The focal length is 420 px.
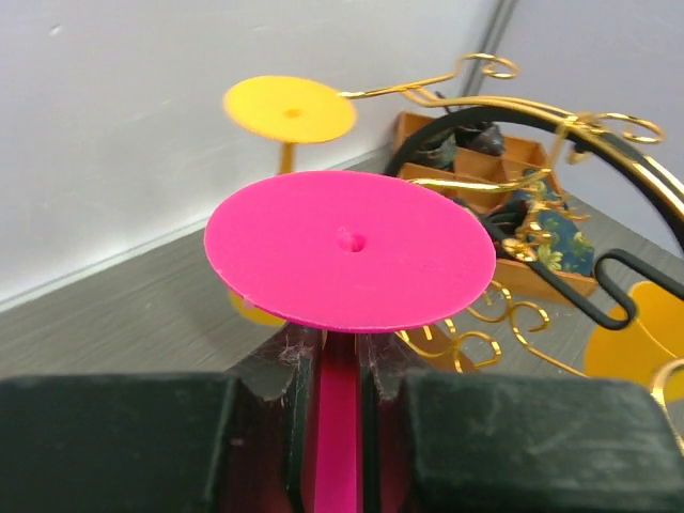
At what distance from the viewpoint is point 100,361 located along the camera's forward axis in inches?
15.00

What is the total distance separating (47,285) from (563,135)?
18.89 inches

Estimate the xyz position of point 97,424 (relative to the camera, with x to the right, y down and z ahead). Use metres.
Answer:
(-0.019, 0.013, 0.032)

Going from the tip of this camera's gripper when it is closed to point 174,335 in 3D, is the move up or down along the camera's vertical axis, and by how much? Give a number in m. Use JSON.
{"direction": "down", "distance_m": 0.059}

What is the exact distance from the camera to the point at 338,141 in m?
0.657

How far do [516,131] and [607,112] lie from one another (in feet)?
0.527

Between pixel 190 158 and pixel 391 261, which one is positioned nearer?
pixel 391 261

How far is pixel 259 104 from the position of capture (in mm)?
238

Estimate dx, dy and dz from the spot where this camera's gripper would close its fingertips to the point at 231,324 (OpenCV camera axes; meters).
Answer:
(-0.113, 0.052, 0.284)

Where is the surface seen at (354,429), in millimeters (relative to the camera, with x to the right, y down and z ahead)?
(3, 44, 108)

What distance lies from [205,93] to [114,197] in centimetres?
14.7

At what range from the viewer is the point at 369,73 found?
614 millimetres

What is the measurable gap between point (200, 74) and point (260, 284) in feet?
1.342

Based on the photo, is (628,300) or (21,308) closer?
(628,300)

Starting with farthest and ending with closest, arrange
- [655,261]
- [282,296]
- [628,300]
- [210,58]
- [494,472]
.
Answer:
[655,261]
[210,58]
[628,300]
[282,296]
[494,472]

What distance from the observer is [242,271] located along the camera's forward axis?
95 mm

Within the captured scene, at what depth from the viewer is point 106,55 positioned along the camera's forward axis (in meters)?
0.357

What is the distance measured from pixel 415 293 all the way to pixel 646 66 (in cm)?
76.6

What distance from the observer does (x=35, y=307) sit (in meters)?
0.408

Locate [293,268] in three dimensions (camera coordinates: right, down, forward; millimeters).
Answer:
(-12, 2, 99)

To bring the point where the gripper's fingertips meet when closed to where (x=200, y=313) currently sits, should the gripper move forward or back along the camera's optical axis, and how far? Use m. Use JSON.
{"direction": "forward", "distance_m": 0.287}

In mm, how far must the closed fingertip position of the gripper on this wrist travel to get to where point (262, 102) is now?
146

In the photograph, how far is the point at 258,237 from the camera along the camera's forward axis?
10.6 centimetres

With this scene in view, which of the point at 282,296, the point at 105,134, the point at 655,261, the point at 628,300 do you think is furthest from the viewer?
the point at 655,261

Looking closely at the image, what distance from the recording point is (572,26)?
0.682 m

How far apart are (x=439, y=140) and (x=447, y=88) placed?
241mm

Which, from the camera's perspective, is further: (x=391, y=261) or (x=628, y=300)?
(x=628, y=300)
